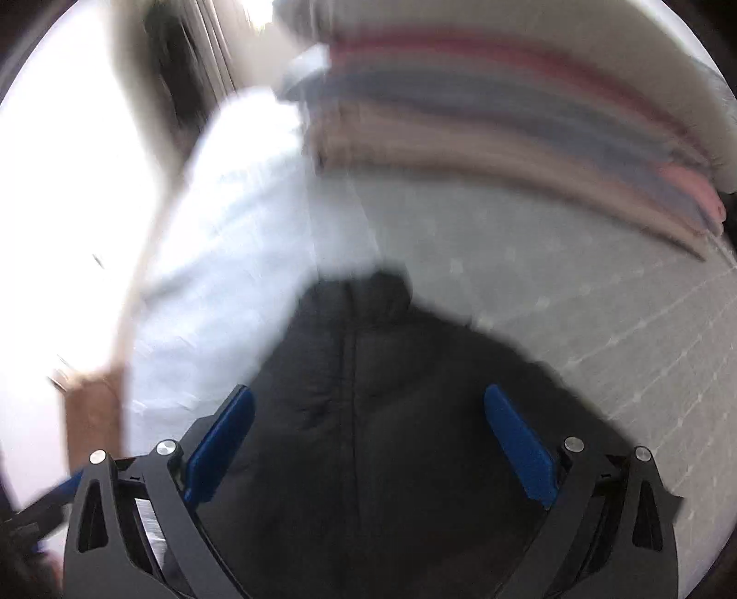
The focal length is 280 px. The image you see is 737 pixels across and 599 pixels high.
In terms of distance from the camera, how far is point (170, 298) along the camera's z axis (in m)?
0.29

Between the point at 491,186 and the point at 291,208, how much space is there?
0.30 metres

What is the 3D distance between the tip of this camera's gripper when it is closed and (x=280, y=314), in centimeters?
17.5

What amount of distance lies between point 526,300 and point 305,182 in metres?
0.36

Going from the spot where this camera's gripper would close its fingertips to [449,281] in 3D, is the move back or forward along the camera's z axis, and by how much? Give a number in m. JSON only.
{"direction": "forward", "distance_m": 0.159}

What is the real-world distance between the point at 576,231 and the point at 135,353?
59.7cm

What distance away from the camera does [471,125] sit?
0.34 metres

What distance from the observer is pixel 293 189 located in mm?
411

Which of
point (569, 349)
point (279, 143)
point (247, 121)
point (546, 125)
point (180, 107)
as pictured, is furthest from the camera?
point (180, 107)

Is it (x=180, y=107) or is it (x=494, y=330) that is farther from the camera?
(x=180, y=107)

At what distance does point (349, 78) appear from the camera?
327 millimetres

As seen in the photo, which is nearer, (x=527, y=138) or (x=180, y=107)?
(x=527, y=138)

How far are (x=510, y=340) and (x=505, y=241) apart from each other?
132 mm

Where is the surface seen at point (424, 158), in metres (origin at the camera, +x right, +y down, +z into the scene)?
(0.080, -0.219, 0.370)

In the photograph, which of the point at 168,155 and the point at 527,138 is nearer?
the point at 527,138

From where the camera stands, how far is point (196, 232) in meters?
0.37

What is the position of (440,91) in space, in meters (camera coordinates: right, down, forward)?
(0.101, -0.312, 0.311)

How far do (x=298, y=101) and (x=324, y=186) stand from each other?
20.3 cm

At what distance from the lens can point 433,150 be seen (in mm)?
359

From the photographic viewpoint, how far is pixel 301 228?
352mm

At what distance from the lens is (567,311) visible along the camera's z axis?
0.836 ft

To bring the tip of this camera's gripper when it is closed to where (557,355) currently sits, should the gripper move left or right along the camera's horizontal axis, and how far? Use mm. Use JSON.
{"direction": "right", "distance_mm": 183}

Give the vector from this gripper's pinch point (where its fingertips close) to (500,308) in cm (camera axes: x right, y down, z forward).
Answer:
(13.1, -3.7, 13.7)

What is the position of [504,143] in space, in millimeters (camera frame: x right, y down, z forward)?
(197, -242, 331)

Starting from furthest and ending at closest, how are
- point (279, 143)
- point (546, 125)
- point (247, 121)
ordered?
point (247, 121) > point (279, 143) > point (546, 125)

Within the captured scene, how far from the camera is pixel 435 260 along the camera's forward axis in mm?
305

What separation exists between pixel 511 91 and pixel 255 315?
1.457ft
